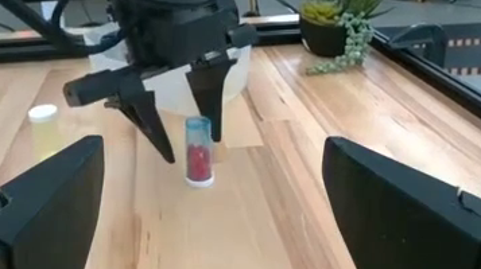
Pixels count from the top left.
The round white cap at (41,113), relative to the gripper: left side or right side? Answer in JSON. Answer: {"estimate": "left"}
Fingertips to the bottle at (200,143), what's the distance? Use cm. Answer in JSON. Answer: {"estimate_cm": 29.0}
From the tips of the fingers, how far forward along the approach axis is the round white cap at (41,113)? Use cm. Answer in JSON. Answer: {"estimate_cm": 28.3}
